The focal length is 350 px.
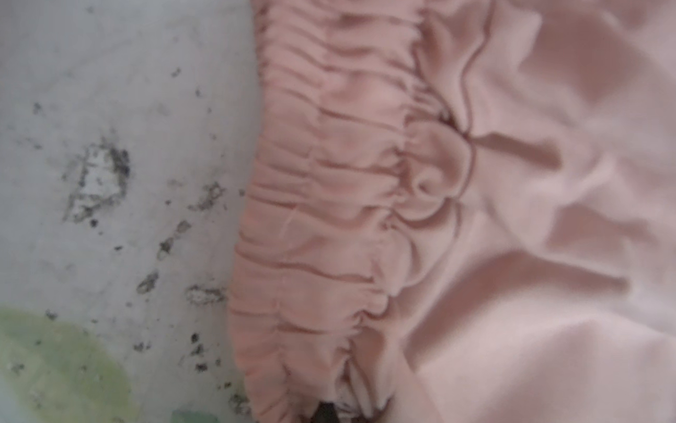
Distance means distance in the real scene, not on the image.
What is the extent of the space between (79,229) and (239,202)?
0.035 m

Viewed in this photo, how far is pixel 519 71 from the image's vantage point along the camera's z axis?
8.0 centimetres

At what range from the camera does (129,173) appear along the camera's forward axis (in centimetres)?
7.3

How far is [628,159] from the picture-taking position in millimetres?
92

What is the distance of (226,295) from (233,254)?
10 mm

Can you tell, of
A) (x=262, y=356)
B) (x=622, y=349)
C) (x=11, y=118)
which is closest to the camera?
(x=11, y=118)

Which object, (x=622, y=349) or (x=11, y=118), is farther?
(x=622, y=349)

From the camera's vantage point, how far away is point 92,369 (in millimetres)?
79

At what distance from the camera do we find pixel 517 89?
0.081 metres

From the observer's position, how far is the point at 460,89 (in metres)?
0.079

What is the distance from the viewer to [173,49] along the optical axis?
0.235 feet

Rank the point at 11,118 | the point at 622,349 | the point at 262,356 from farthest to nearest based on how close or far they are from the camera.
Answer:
the point at 622,349, the point at 262,356, the point at 11,118

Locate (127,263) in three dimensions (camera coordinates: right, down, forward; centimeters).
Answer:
(-4.9, 1.1, 7.7)

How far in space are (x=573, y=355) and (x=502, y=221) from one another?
0.044 meters

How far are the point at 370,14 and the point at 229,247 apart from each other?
0.191 ft

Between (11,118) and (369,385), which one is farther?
(369,385)

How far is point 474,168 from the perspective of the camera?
0.279ft

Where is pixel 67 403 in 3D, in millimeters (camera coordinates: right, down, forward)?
(-66, 44, 78)

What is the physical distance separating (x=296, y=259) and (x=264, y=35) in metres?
0.048

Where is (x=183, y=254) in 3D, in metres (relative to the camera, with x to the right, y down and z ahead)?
(-0.037, 0.009, 0.081)

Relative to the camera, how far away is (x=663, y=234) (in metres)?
0.101

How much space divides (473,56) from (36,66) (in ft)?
0.292
